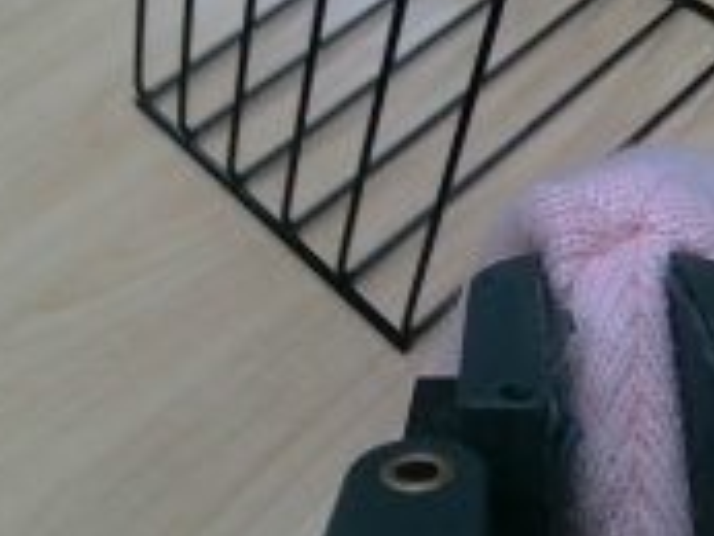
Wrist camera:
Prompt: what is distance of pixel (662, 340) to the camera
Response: roughly 9.6 cm

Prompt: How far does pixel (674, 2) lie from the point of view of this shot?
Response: roughly 35.5 cm

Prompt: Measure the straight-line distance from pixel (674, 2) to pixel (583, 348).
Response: roughly 30.3 cm

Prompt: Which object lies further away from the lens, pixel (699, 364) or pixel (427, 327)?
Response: pixel (427, 327)

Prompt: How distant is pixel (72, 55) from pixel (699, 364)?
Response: roughly 36.1 cm

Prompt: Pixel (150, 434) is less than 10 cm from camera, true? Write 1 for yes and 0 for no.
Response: 0

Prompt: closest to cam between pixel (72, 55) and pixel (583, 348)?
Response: pixel (583, 348)

